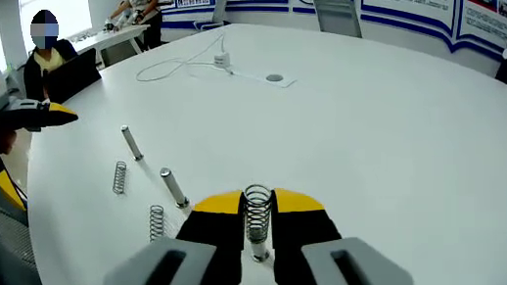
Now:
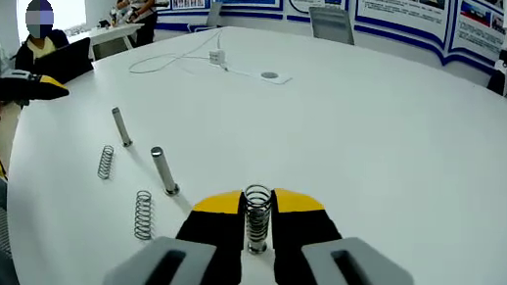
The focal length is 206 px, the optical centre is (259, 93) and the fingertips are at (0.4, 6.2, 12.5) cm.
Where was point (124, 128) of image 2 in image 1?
[135, 145]
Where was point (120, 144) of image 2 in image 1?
[132, 158]
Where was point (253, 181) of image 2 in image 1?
[254, 181]
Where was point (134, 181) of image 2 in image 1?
[147, 195]
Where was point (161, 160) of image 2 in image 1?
[170, 178]
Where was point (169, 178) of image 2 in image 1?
[179, 193]
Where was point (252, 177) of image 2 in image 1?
[255, 179]
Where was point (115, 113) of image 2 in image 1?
[125, 131]
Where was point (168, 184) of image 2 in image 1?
[178, 198]
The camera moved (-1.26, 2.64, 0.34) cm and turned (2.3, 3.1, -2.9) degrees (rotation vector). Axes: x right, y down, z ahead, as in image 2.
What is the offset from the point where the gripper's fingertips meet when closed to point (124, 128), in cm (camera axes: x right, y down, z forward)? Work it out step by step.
In image 1: (135, 145)
Lens distortion: too large to triangulate
Depth by eye ≈ 23.7 cm
Right of the camera ≈ -18.5 cm
Down from the camera ≈ 4.8 cm
From the fingertips = (right, down, depth) - fingertips = (-18.5, 4.8, 23.7) - (0.4, 6.2, 12.5) = (-18.9, -1.4, 11.2) cm
Is that point where the fingertips would close? no
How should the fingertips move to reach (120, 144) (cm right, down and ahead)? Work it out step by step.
In image 1: (132, 158)
Lens distortion: too large to triangulate
Depth by eye ≈ 24.4 cm
Right of the camera ≈ -20.1 cm
Down from the camera ≈ 7.4 cm
From the fingertips = (right, down, depth) - fingertips = (-20.1, 7.4, 24.4) - (0.4, 6.2, 12.5) = (-20.5, 1.2, 11.9) cm
Is that point where the fingertips would close? no
